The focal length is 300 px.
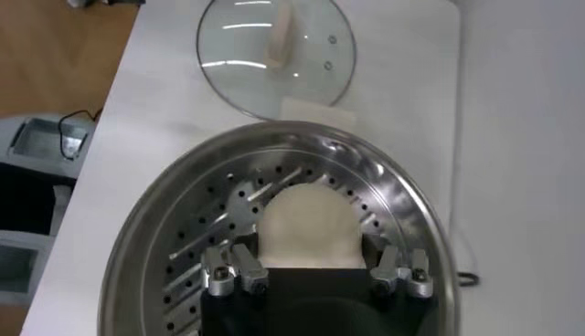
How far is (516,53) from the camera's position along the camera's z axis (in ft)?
1.523

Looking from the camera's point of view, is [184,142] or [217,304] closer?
[217,304]

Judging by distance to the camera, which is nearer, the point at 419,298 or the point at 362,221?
the point at 419,298

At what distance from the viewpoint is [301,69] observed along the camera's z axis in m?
0.531

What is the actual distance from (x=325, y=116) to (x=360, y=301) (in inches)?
7.88

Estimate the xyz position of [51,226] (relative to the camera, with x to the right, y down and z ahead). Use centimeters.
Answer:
(-71.4, 16.8, 86.7)

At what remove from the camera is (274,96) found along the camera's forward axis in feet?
1.684

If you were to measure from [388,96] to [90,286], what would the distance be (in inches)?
22.01

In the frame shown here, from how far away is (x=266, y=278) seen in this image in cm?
14.9

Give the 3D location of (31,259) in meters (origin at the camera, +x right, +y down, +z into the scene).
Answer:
(-0.762, 0.261, 0.856)

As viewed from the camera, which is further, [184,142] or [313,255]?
[184,142]

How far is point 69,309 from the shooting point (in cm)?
40.7

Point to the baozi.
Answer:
[308, 225]

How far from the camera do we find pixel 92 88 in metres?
1.264

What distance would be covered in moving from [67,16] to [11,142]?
70.1cm

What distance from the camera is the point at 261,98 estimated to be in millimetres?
509

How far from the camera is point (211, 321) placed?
0.128 metres

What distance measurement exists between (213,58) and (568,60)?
509 mm
